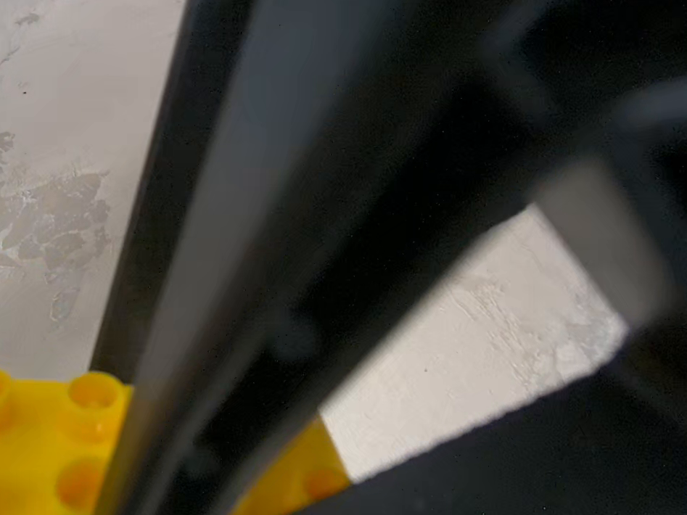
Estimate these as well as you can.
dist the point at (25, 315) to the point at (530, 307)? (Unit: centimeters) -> It comes to 29.8 cm.
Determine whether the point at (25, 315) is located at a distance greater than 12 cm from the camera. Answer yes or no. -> yes
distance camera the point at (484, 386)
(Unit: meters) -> The point at (484, 386) sits about 0.288 m away.
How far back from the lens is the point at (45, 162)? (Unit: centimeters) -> 31.3 cm.
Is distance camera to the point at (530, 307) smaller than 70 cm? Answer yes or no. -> yes
